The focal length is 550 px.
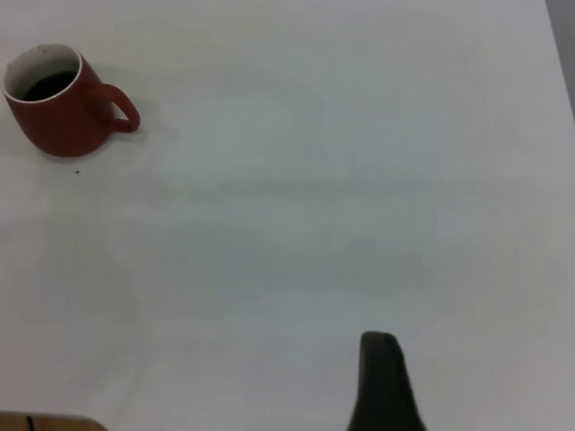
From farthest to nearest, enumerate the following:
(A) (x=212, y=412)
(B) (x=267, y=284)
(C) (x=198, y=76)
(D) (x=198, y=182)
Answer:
(C) (x=198, y=76)
(D) (x=198, y=182)
(B) (x=267, y=284)
(A) (x=212, y=412)

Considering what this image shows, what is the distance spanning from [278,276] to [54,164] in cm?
26.5

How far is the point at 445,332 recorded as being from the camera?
1.561ft

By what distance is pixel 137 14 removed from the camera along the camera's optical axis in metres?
0.674

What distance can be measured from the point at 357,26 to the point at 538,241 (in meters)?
0.326

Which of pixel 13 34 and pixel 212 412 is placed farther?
pixel 13 34

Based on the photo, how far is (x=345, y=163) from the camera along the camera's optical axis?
562mm

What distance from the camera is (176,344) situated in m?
0.476

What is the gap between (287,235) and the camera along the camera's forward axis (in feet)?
1.720

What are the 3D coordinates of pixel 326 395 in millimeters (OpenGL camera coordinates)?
(36, -145, -453)

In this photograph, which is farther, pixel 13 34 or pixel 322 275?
pixel 13 34

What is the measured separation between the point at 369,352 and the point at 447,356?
383 mm

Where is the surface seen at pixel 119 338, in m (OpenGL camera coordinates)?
(-0.142, -0.103, -0.480)

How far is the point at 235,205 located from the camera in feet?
1.778

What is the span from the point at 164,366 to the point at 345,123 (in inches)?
12.13

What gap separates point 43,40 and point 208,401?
0.473 metres

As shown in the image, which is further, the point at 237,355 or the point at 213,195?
the point at 213,195

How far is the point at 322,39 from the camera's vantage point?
0.648 metres

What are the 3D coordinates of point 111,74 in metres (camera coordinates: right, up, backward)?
(-0.194, 0.166, -0.627)

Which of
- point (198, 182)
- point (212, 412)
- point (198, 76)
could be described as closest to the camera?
point (212, 412)

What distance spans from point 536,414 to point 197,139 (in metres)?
0.406

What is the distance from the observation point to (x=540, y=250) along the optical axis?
20.13 inches

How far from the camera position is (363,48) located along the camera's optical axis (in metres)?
0.639
